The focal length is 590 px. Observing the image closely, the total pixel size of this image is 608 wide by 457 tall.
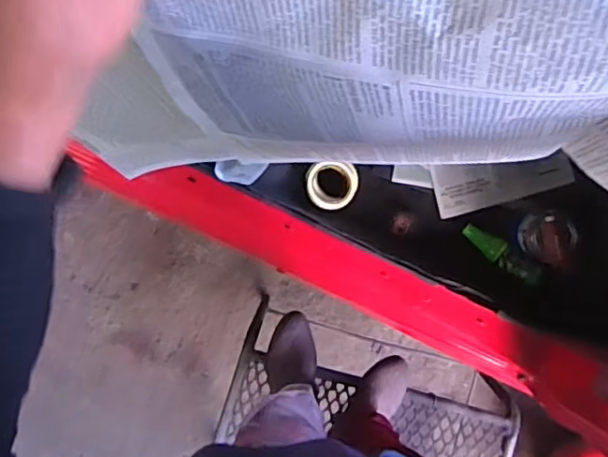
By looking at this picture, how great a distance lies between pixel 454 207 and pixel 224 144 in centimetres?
90.2

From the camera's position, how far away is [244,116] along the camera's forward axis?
1.250ft

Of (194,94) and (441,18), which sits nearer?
(441,18)

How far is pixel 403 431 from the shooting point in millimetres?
1389

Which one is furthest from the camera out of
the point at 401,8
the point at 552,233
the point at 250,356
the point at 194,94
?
the point at 250,356

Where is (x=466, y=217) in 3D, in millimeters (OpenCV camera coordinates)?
(362, -24, 1294)

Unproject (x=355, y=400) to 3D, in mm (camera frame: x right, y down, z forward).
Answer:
(115, 374, 1314)

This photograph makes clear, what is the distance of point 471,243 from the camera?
4.243 ft

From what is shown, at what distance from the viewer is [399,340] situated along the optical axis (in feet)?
6.04

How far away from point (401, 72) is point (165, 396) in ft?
5.73

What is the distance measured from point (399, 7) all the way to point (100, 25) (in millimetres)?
123

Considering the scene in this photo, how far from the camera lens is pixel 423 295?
120.2 cm

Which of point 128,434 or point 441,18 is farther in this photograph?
point 128,434

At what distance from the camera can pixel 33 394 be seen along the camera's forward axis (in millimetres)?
1844

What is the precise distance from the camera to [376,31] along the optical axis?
0.26m

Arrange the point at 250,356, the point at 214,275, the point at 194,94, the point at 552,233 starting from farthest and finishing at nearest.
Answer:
the point at 214,275 > the point at 250,356 > the point at 552,233 > the point at 194,94

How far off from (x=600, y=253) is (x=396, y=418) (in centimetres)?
61.3

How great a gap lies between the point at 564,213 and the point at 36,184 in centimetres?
110.5

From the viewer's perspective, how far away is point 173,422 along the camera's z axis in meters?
1.86

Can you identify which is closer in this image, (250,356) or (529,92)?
(529,92)

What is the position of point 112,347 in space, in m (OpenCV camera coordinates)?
(-0.576, 0.357, 1.836)

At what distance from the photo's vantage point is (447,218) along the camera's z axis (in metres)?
1.29

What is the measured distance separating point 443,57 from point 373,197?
3.342 feet
